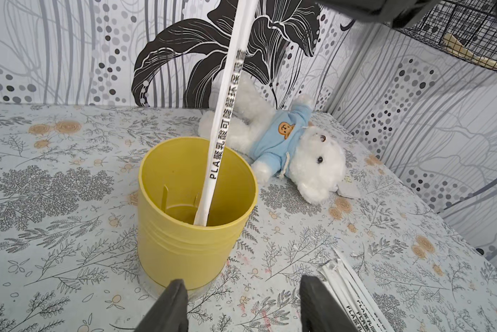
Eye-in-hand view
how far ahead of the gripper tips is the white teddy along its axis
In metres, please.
0.367

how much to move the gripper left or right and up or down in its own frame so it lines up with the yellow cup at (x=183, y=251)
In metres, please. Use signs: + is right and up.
-0.050, -0.080

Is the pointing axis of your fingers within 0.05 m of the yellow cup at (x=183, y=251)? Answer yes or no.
No

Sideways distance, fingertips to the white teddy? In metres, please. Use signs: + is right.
0.087

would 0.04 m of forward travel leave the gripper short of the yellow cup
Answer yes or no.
Yes

